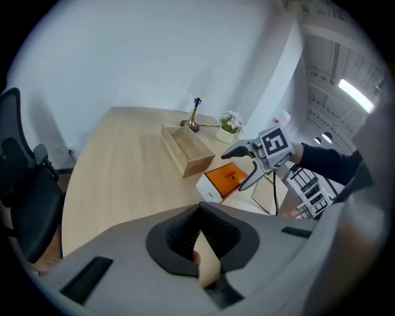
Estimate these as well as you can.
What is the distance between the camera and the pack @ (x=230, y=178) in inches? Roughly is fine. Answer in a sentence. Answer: In camera coordinates, the pack @ (x=230, y=178) has a depth of 10 in.
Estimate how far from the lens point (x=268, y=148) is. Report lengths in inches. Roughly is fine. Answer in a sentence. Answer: The distance between the lens and point (x=268, y=148) is 7 in.
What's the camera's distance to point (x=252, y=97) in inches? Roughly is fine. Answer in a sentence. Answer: The z-distance from the camera to point (x=252, y=97) is 30 in.
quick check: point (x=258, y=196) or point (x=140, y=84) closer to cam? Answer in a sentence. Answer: Out of point (x=258, y=196) and point (x=140, y=84), closest to the camera is point (x=258, y=196).
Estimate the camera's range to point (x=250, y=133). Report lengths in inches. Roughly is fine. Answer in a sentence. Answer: The depth of point (x=250, y=133) is 40 in.
